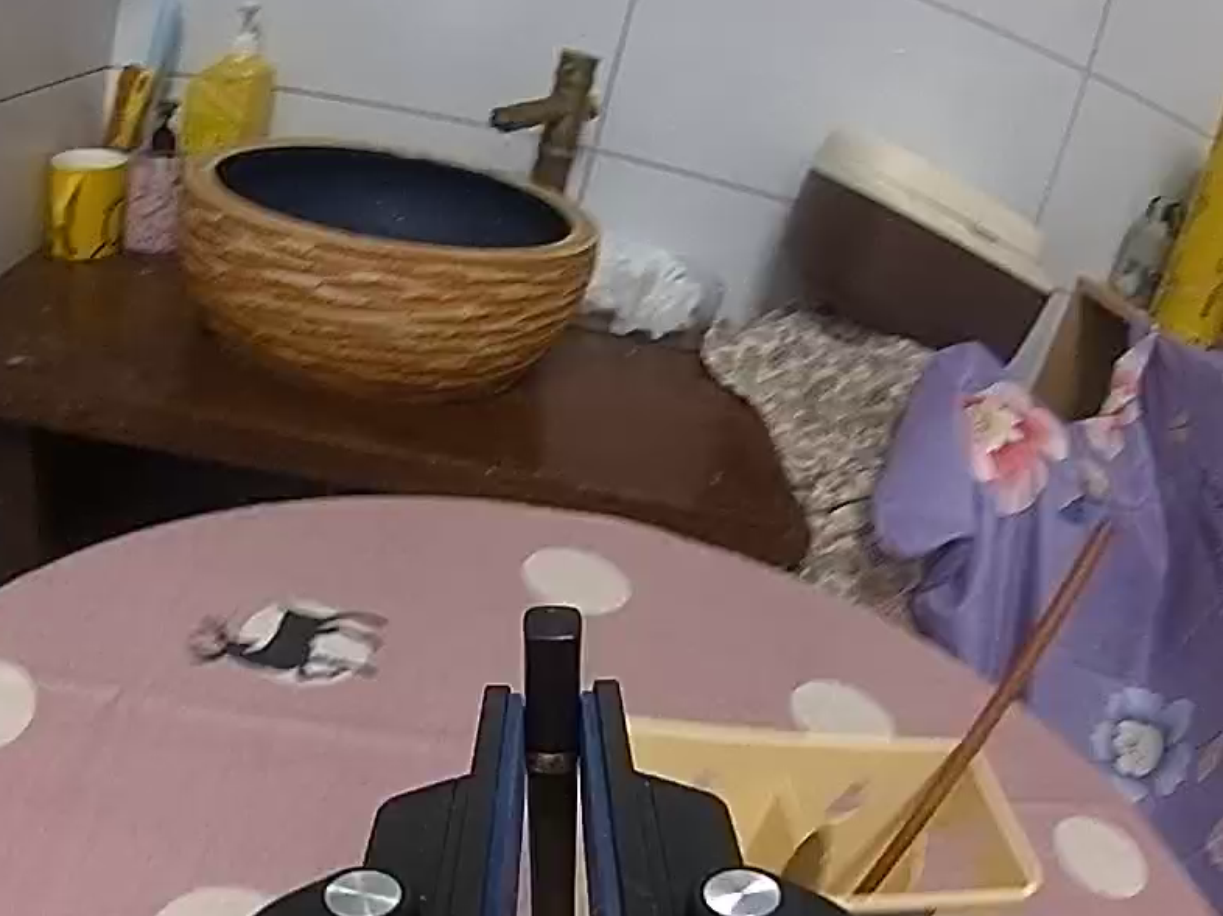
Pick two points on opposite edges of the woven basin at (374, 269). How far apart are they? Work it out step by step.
True span ≈ 33.6 cm
Opposite edges: (181, 234), (574, 313)
Apparent span = √((574 − 181)² + (313 − 234)²) = 401 px
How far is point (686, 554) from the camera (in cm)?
68.3
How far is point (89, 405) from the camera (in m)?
0.684
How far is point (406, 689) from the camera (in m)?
0.500
